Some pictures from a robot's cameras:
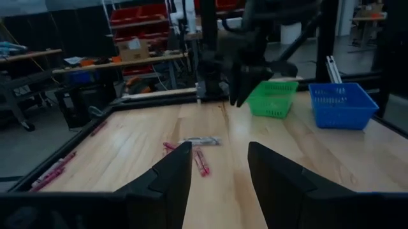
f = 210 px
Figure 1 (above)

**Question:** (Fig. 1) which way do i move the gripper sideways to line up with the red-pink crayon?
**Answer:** left

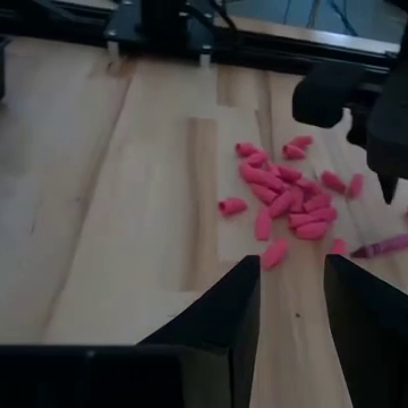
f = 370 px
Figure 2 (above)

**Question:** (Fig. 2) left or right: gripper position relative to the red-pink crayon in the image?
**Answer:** left

